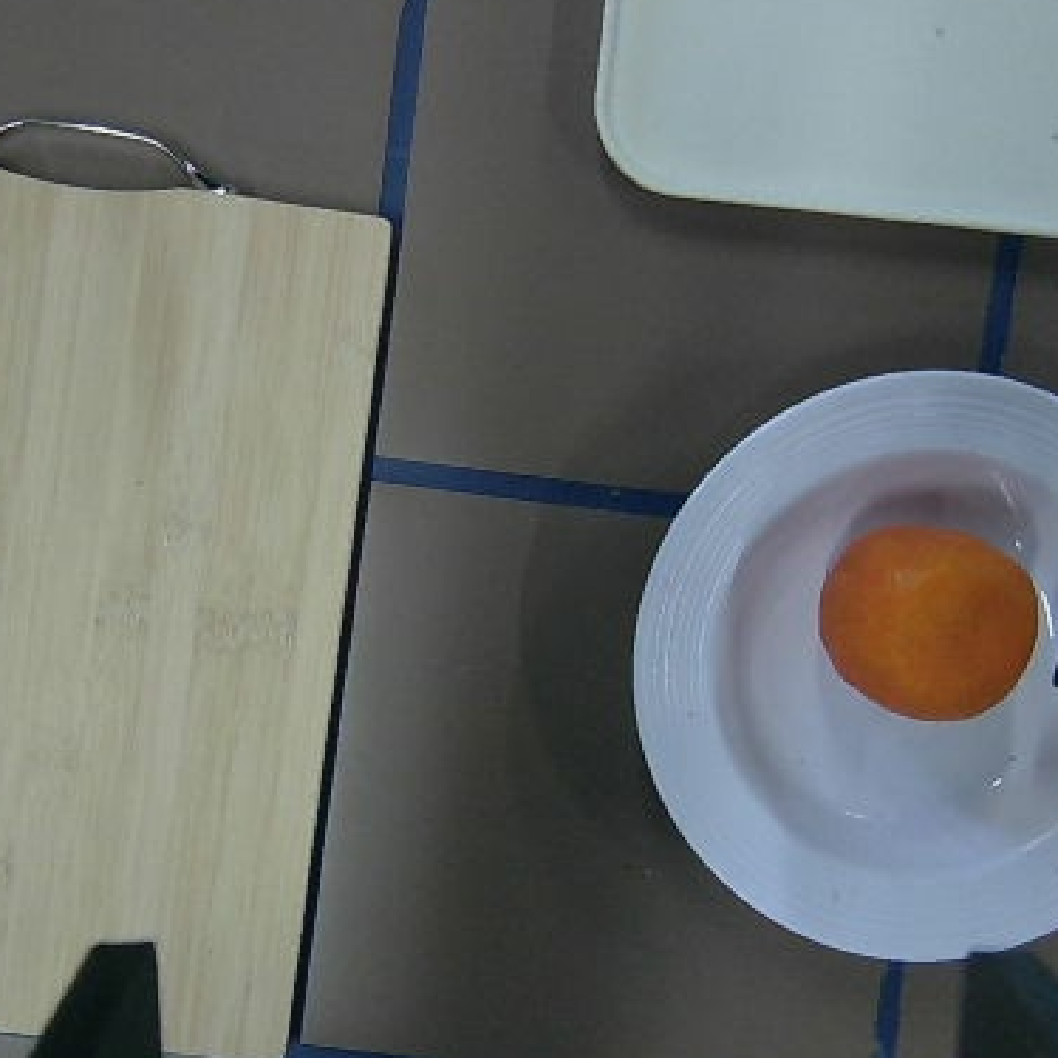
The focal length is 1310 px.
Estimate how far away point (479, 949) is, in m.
0.534
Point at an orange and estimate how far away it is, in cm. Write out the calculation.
Position in the image: (929, 615)
Endpoints: (929, 527), (929, 719)
Size in the image = 719 - 527 = 192 px
Physical size: about 6.8 cm
Depth = focal length * physical size / size in the image = 1310 * 6.8 / 192 = 46.4 cm
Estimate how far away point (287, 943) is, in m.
0.525
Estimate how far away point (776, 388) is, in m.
0.519
